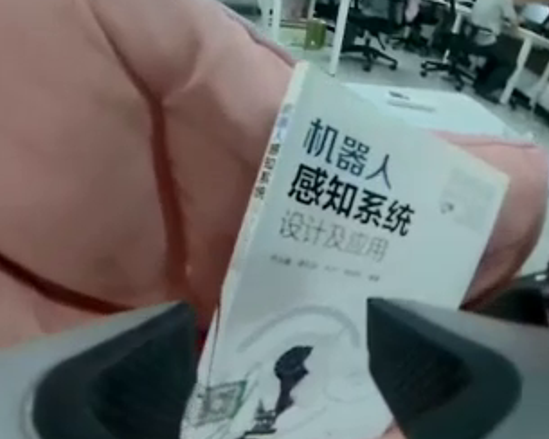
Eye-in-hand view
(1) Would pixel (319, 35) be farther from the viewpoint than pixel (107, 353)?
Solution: Yes
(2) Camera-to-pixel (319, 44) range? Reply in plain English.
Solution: I'd say 2.48 meters.
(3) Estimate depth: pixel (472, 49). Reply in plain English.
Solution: Maybe 1.86 meters.
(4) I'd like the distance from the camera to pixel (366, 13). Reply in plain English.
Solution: Pixel (366, 13) sits about 2.01 meters away.
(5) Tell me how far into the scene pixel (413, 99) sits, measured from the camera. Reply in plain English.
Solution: Close to 0.68 meters.
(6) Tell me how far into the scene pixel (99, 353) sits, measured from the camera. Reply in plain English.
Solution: About 0.07 meters from the camera.
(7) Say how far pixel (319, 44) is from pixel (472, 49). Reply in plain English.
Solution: I get 1.54 meters.
